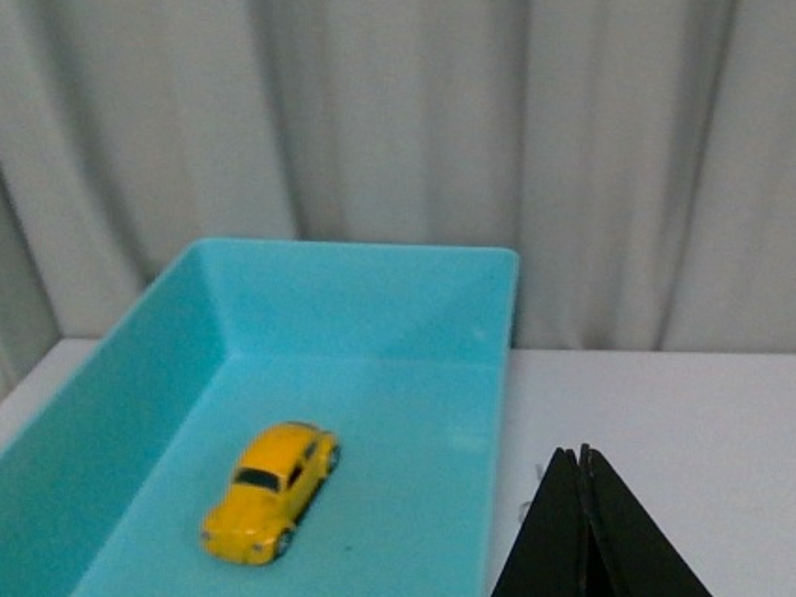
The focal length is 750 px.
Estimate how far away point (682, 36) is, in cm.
46.2
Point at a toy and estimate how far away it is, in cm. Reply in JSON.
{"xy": [291, 459], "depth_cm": 44.4}
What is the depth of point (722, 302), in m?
0.570
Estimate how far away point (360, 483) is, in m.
0.480
